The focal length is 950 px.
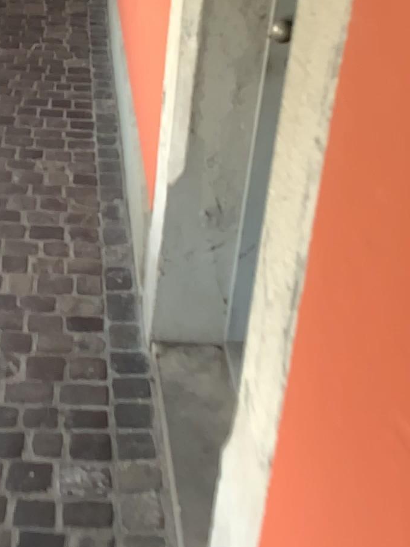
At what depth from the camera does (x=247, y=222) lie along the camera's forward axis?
87.0 inches

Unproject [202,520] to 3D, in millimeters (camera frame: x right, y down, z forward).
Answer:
(-6, 482, 1924)

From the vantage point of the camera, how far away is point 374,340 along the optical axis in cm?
77

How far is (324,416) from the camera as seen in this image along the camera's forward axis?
3.07 feet

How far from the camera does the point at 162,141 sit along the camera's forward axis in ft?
7.98

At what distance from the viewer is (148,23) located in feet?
9.53

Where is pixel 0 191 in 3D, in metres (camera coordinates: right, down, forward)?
(-0.66, -0.26, 3.02)

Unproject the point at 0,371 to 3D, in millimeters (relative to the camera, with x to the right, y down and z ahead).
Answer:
(-492, 236, 2281)

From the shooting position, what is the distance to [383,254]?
746 millimetres

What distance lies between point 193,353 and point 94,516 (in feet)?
1.85

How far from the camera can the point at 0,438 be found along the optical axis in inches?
82.4

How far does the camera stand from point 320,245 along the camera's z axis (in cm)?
95

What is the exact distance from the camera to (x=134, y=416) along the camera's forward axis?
2.21 meters
